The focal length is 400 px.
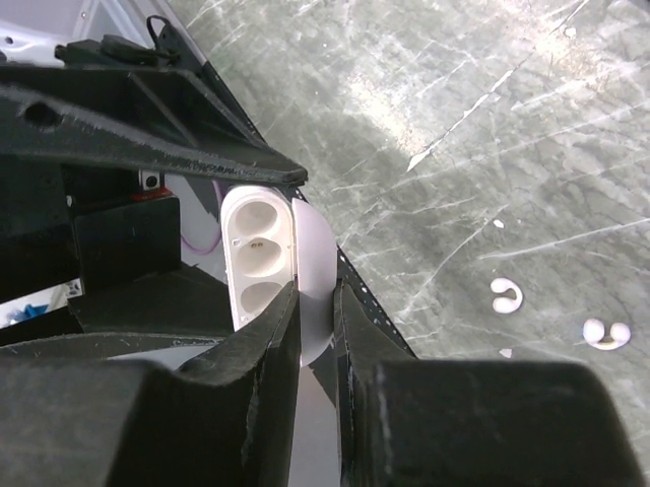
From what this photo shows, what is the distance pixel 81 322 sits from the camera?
0.16m

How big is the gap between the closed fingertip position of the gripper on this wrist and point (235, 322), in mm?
35

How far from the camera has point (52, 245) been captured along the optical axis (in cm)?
17.0

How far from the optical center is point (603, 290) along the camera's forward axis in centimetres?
28.4

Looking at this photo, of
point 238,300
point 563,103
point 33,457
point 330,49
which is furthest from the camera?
point 330,49

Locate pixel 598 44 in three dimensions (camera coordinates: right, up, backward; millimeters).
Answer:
(181, 134, -268)

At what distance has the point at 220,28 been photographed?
456 millimetres

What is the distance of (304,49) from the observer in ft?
1.30

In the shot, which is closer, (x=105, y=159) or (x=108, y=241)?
(x=105, y=159)

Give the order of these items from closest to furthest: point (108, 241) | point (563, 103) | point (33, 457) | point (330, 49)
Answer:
point (33, 457) → point (108, 241) → point (563, 103) → point (330, 49)

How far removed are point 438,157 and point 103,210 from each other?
0.26 meters

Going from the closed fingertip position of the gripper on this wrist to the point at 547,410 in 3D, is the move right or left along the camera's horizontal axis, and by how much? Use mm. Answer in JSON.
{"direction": "right", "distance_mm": 22}

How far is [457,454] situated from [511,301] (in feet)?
1.05

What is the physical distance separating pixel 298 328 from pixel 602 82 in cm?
27.9

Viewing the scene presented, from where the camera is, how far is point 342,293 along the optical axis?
0.13 meters

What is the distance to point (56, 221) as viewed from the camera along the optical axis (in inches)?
6.32

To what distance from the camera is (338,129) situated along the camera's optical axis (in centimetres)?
38.7

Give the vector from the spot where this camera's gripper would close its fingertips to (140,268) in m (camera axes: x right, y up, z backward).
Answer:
(-0.089, 0.005, -0.047)

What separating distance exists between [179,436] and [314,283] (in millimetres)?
95

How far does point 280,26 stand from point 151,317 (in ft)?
1.15

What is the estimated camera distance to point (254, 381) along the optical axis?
0.204ft

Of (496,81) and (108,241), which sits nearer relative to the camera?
(108,241)

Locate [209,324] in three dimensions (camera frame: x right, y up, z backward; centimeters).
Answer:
(-5.2, -3.5, -16.8)

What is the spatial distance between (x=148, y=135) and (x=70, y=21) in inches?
26.45

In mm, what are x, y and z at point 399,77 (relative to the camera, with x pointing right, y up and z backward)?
(59, 143, -347)

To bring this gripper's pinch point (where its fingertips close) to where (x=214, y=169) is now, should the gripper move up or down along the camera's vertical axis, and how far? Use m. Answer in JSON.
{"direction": "up", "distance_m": 0.042}

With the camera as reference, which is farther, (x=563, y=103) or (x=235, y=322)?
(x=563, y=103)
